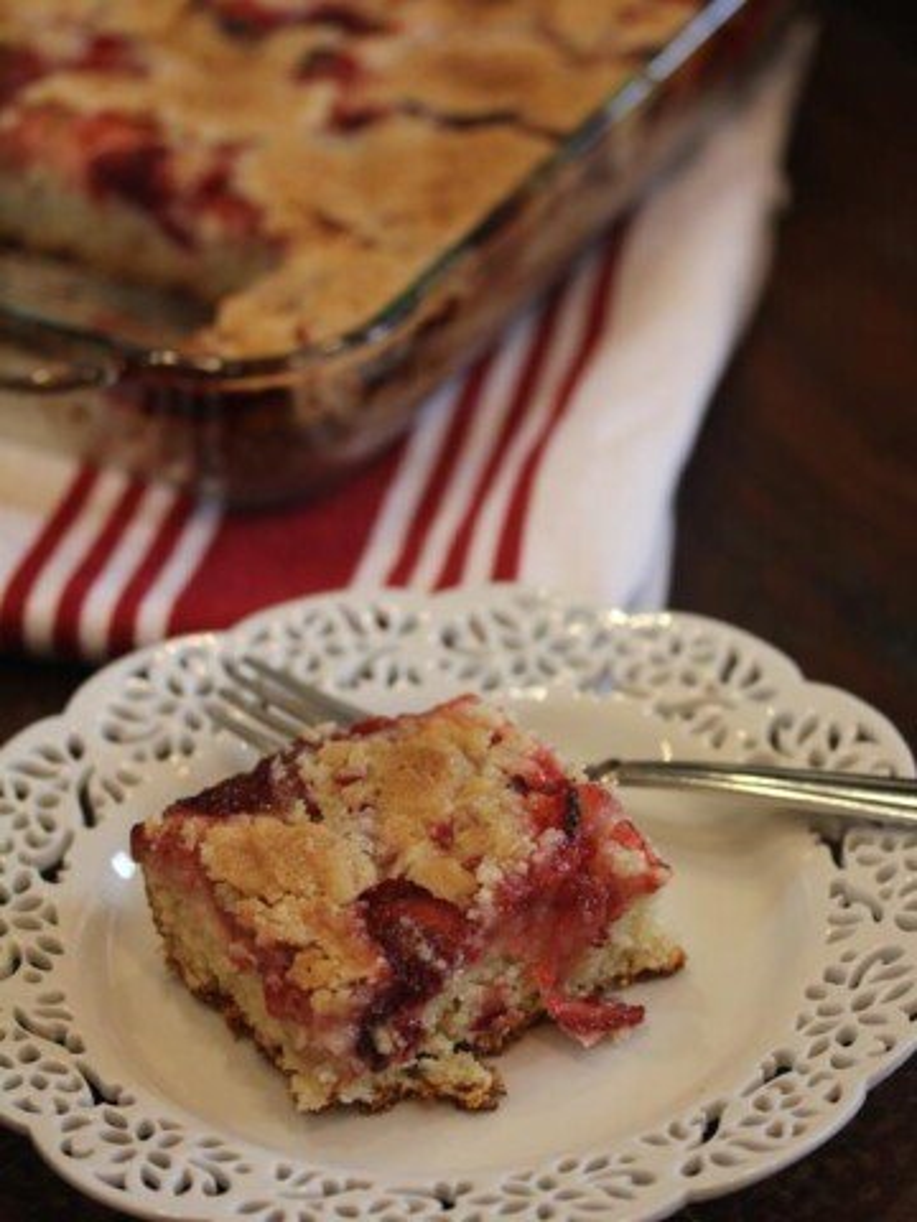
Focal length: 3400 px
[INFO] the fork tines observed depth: 28.7 inches
